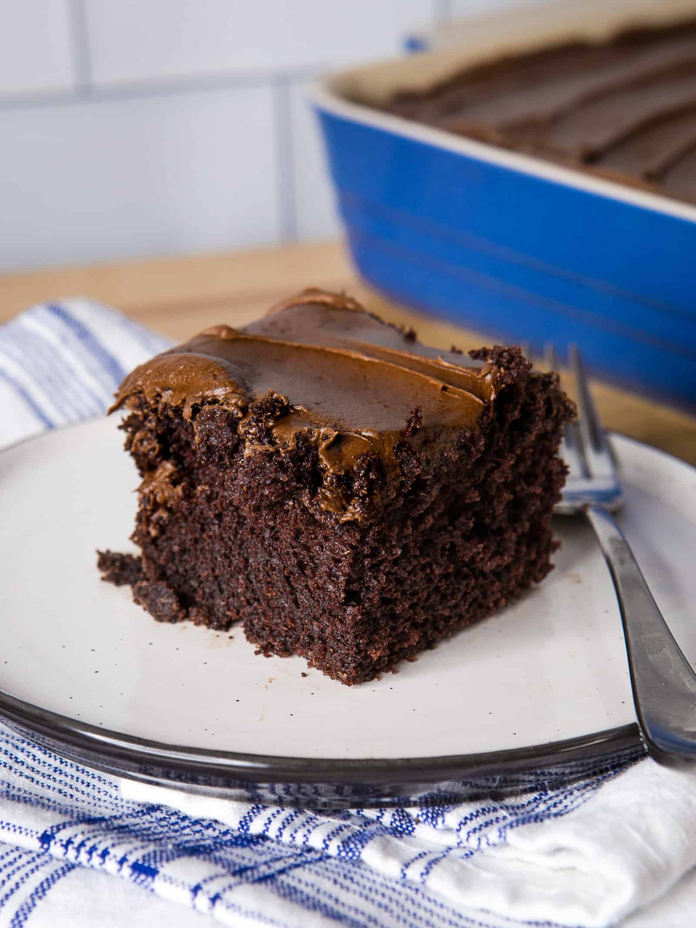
Tell me how much more distant the fork tine at pixel (590, 424) is than the slice of chocolate cake at pixel (337, 483). Reply in plain English.
How much farther the fork tine at pixel (590, 424) is than the slice of chocolate cake at pixel (337, 483) from the camera: 7.9 centimeters.
Tell me how much more distant the spot at (637, 353) is than the spot at (467, 540). Reply in plain English.
How much farther the spot at (637, 353) is than the spot at (467, 540) from the camera: 9.7 centimeters.
Depth to the spot at (534, 694), please. Reply in plain English.
The camera depth at the spot at (534, 694) is 32.5 centimeters.
Range to the chocolate buttercream topping at pixel (322, 387)? Reply in plain English.
In camera coordinates, the chocolate buttercream topping at pixel (322, 387) has a depth of 33.8 centimeters.
